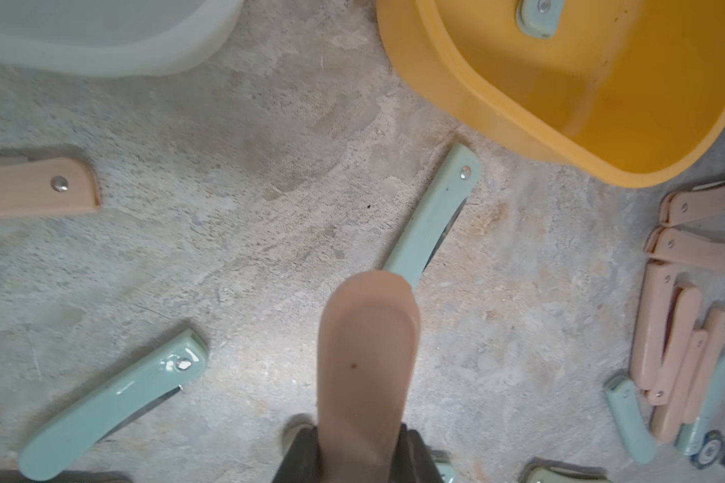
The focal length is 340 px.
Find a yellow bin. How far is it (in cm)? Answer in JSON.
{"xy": [614, 98], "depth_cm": 19.5}
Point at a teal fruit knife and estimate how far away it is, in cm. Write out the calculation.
Location: (149, 382)
Endpoints: (98, 387), (124, 425)
Size in the image = √((124 − 98)² + (425 − 387)²) = 46 px
Real size ≈ 2.2 cm
Distance = focal length × real size / size in the image = 340 × 2.2 / 46 = 16.3 cm
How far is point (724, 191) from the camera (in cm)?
24.6
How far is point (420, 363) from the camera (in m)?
0.216
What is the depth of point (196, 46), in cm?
9.1
